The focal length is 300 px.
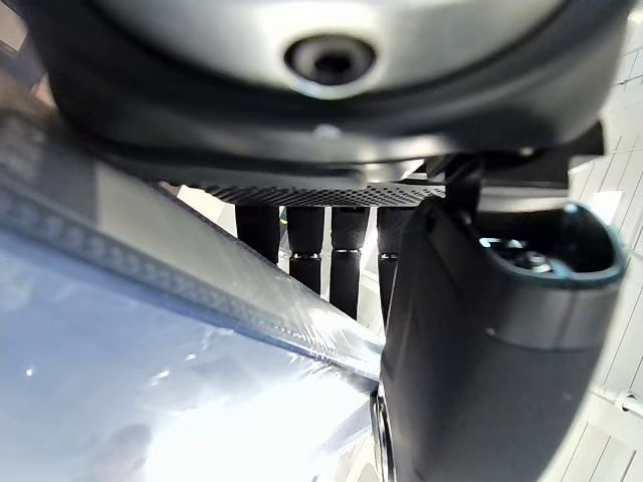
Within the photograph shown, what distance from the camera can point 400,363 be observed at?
6.7 centimetres

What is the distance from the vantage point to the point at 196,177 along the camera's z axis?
5.3 cm

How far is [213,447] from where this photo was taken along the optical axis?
76 mm

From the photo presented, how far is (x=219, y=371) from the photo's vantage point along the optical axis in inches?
2.37

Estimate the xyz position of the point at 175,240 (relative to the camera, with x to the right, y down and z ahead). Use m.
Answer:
(-0.027, -0.003, 0.051)

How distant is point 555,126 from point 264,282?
61 millimetres

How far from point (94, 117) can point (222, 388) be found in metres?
0.053

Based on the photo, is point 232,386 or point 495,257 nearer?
point 495,257

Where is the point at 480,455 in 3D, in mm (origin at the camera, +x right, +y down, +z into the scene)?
(26, 34, 53)

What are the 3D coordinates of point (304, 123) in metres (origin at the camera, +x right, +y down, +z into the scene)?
(-0.004, -0.020, 0.044)

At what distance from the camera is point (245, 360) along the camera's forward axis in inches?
2.50

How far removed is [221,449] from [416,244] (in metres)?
0.072

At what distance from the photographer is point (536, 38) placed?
0.036m

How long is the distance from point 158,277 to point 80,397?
2.1 cm

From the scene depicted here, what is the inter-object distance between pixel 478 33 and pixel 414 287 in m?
0.041

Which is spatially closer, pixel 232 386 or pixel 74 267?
pixel 74 267

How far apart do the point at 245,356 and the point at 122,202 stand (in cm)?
3.6

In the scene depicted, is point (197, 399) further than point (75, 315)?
Yes

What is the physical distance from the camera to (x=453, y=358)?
5.1 centimetres

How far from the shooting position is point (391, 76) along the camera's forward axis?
4.0 centimetres

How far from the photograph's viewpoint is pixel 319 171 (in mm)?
52
